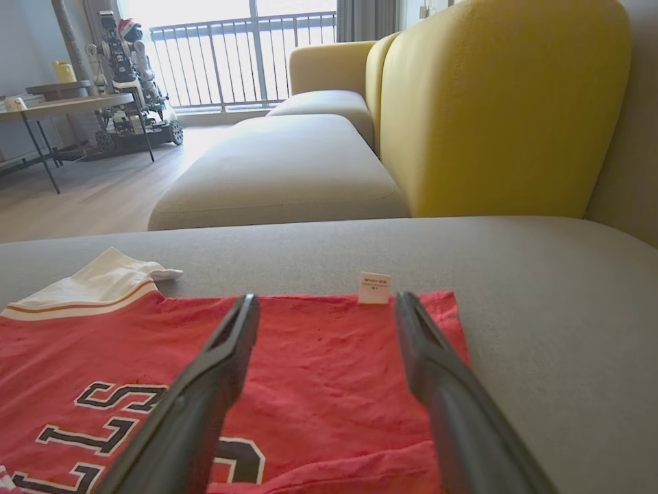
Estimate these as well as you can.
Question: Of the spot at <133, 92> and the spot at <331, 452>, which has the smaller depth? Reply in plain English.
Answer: In the comparison between the spot at <133, 92> and the spot at <331, 452>, the closer to the camera is the spot at <331, 452>.

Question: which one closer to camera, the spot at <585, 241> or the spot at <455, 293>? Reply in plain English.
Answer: Of the spot at <585, 241> and the spot at <455, 293>, the lower depth value goes to the spot at <455, 293>.

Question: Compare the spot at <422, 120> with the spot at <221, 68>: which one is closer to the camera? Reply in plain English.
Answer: Out of the spot at <422, 120> and the spot at <221, 68>, closest to the camera is the spot at <422, 120>.

